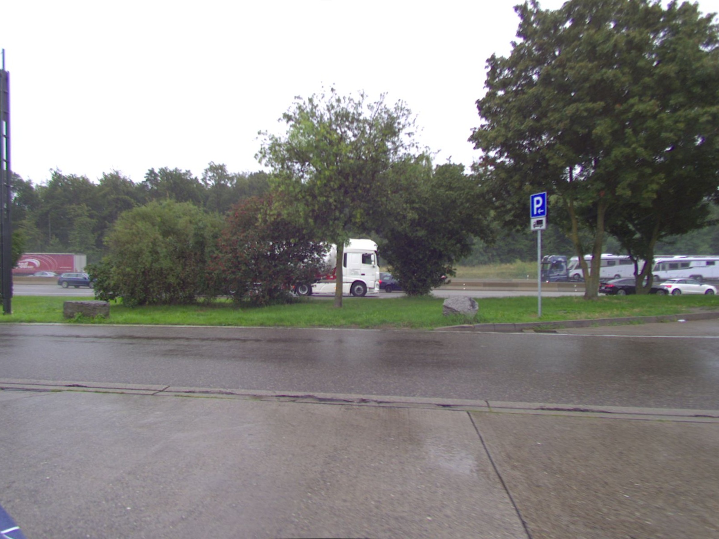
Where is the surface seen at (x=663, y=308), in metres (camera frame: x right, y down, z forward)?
(8.05, 1.00, 12.50)

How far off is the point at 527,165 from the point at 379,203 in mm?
5420

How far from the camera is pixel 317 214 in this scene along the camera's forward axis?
1297 centimetres

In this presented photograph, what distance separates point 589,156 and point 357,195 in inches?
280

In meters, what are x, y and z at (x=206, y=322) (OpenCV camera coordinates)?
(-4.39, 1.48, 12.54)

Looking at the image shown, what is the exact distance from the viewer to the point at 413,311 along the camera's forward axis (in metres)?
13.5

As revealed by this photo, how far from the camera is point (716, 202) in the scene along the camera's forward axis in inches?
719

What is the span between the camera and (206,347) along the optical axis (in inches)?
666

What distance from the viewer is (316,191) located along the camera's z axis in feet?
41.8

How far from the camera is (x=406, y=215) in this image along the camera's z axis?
16.6m

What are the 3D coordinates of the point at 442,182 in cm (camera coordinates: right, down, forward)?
(319, -328, 1756)

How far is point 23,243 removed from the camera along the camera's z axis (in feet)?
69.0

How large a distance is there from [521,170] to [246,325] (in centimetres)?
1038

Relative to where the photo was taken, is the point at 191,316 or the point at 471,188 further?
the point at 471,188

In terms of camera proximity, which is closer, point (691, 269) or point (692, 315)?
point (692, 315)

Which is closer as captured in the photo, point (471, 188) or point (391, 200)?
point (391, 200)

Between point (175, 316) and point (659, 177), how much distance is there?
14963 millimetres

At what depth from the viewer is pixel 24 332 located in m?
11.2

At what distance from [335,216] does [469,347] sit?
5324 millimetres

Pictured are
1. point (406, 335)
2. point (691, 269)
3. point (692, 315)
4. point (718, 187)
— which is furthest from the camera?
point (691, 269)

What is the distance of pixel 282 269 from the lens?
16.0 metres

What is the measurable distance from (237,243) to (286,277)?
84.6 inches

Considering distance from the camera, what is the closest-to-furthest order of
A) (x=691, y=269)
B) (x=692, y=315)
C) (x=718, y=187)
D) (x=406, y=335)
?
(x=406, y=335)
(x=692, y=315)
(x=718, y=187)
(x=691, y=269)
